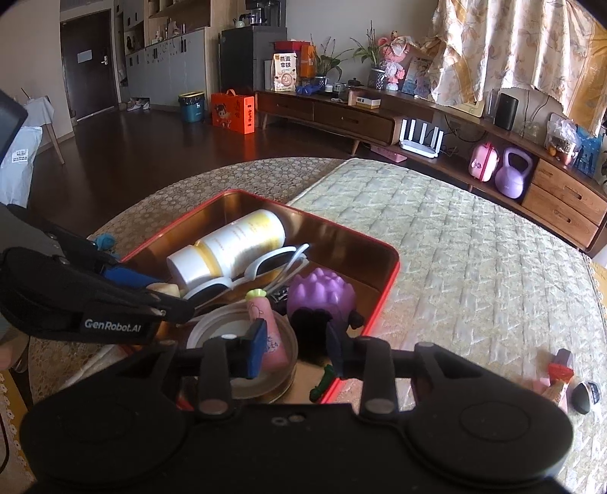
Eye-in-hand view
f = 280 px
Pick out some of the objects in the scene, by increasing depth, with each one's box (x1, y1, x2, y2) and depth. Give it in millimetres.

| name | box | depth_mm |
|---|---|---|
| pink tube | [246, 289, 289, 372] | 167 |
| purple toy figure | [287, 268, 363, 358] | 191 |
| white plastic bottle | [167, 209, 286, 291] | 229 |
| white sunglasses | [184, 244, 310, 308] | 235 |
| red rectangular tray | [123, 190, 399, 403] | 238 |
| black cylindrical speaker | [494, 93, 519, 131] | 1104 |
| purple kettlebell | [495, 147, 533, 199] | 1128 |
| white wireless router | [400, 119, 444, 158] | 1469 |
| orange cardboard box | [299, 44, 316, 78] | 1805 |
| orange cardboard box | [211, 90, 255, 134] | 2019 |
| blue trash bin | [178, 92, 205, 123] | 2294 |

